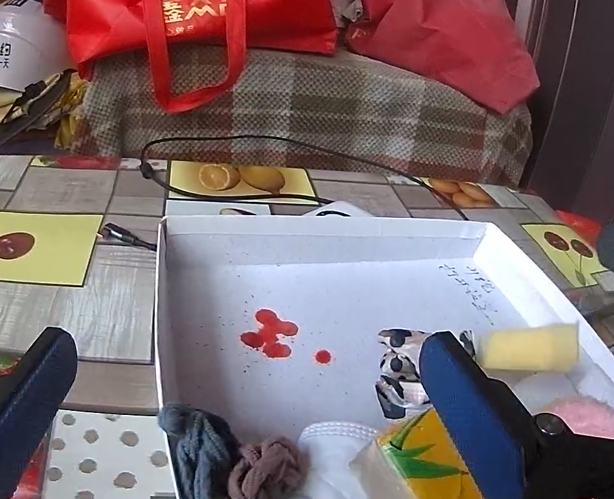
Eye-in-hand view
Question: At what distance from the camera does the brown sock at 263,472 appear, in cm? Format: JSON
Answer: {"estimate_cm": 13.7}

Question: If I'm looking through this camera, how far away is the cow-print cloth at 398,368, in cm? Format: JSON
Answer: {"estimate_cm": 22.4}

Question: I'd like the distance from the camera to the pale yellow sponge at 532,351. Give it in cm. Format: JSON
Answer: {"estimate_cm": 20.6}

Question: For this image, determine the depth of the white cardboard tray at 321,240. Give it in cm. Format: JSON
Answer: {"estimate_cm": 31.0}

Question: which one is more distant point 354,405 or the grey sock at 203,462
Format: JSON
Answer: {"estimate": "point 354,405"}

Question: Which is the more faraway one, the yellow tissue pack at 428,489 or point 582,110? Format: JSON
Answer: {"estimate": "point 582,110"}

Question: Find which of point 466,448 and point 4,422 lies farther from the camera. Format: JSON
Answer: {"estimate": "point 466,448"}

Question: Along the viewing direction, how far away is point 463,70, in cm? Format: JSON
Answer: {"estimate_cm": 54.2}

